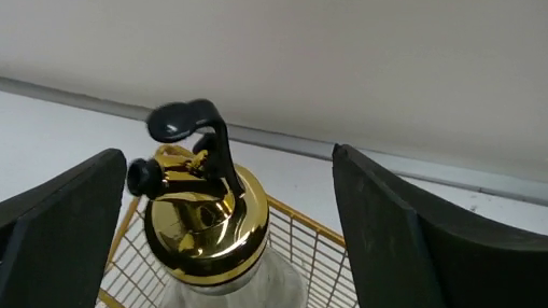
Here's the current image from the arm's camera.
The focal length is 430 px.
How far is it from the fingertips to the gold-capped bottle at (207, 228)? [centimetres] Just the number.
4
